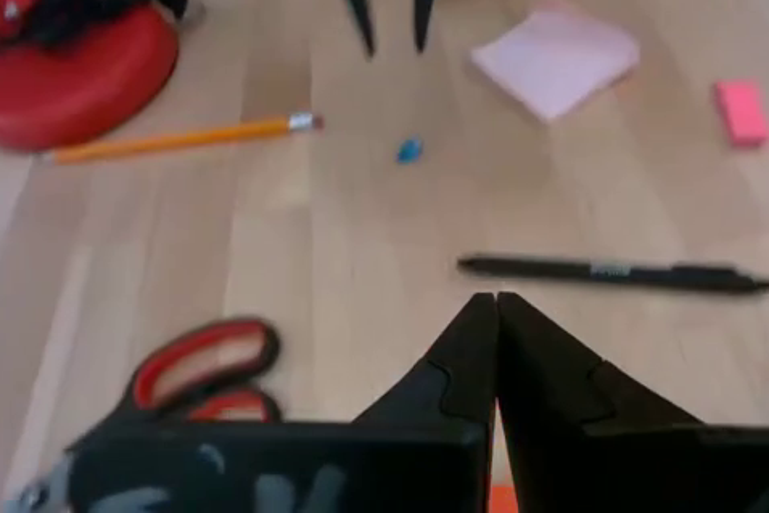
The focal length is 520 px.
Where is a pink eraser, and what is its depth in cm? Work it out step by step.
Position in the image: (739, 100)
Edge pixels: (725, 118), (762, 107)
Size in pixels = sqrt((762 - 725)^2 + (118 - 107)^2) = 39 px
Real size ≈ 2.2 cm
Depth = focal length * real size / size in pixels = 520 * 2.2 / 39 = 29.3 cm
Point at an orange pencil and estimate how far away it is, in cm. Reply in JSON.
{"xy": [303, 121], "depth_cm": 32.8}
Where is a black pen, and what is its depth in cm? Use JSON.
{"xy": [686, 277], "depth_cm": 24.1}
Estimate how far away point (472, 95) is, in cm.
33.0
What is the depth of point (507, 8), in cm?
37.3
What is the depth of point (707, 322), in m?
0.236
